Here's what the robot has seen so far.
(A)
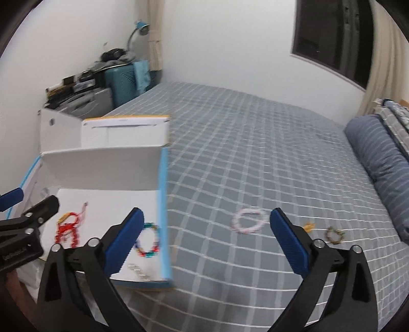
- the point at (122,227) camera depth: 78mm
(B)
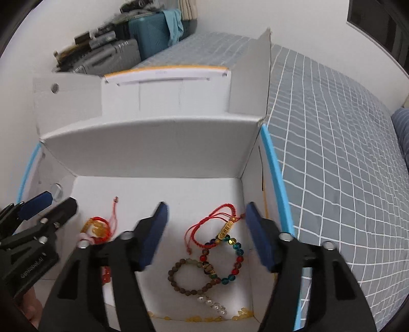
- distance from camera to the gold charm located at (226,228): 194mm
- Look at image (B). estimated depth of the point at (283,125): 342mm
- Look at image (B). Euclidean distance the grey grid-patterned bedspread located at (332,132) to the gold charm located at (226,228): 412mm
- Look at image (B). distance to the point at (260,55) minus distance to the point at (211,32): -616mm
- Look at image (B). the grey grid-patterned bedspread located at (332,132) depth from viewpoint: 347mm
